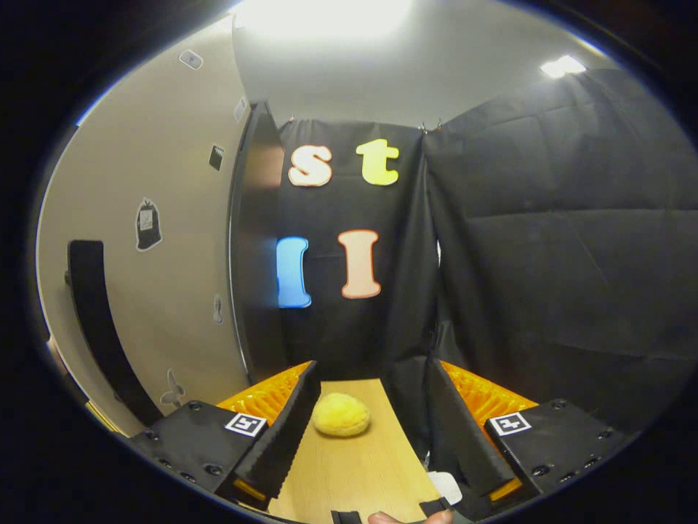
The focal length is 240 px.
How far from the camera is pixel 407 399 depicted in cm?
84.2

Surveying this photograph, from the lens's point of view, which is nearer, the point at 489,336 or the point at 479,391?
the point at 479,391

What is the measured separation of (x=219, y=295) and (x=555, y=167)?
80.6 cm

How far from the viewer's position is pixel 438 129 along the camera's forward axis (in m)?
0.836

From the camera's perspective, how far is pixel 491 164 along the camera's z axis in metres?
0.573

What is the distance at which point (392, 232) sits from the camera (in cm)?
94.9

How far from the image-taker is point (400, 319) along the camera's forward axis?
3.037ft

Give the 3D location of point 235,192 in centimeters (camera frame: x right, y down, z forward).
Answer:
(-20.2, -13.6, 35.1)

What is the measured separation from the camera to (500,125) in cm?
51.1

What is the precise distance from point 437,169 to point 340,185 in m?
0.421

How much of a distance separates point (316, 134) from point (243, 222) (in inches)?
32.11

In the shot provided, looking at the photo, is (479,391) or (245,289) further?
(245,289)

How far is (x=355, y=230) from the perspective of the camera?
93.5 cm

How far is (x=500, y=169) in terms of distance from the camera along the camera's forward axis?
0.541 m

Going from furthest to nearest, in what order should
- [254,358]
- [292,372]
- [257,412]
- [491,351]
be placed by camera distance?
[491,351] → [254,358] → [292,372] → [257,412]

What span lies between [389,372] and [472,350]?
42.2 centimetres

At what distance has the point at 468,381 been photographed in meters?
0.097

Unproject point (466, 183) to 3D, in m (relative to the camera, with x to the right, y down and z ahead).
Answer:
(0.404, -0.318, 0.690)

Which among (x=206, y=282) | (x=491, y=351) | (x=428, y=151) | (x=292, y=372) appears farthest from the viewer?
(x=428, y=151)

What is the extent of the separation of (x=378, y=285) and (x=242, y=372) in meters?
0.686

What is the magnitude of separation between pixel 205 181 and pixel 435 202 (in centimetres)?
85.2

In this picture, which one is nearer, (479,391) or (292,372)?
(479,391)

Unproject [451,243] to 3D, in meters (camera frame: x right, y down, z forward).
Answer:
(0.377, -0.080, 0.792)
